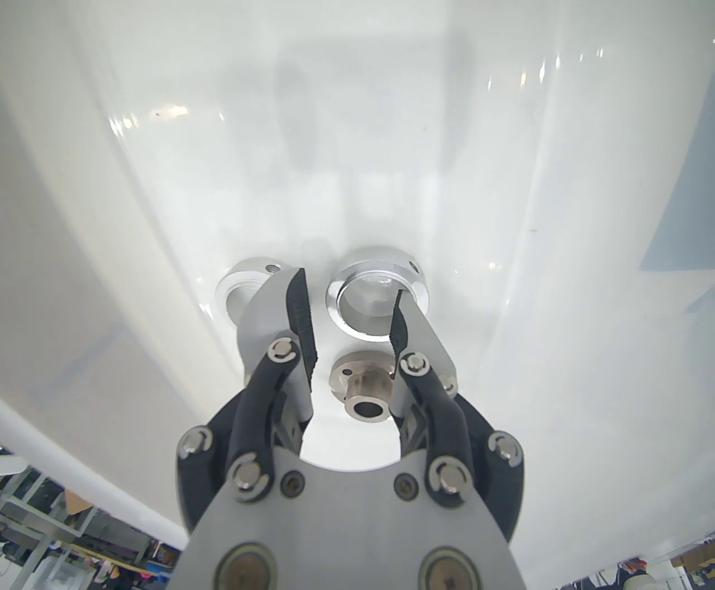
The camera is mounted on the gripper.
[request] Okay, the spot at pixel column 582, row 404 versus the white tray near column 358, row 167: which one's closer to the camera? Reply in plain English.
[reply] I'd say the white tray near column 358, row 167.
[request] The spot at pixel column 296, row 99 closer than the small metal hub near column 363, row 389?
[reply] yes
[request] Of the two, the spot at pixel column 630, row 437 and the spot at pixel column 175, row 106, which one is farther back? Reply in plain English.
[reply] The spot at pixel column 630, row 437 is further away.
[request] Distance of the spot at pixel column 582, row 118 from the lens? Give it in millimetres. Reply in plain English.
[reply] Somewhere near 86 mm.
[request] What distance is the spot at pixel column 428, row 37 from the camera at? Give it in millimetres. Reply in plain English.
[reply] Roughly 81 mm from the viewpoint.
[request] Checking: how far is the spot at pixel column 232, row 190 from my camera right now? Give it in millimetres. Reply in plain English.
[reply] I'd estimate 119 mm.
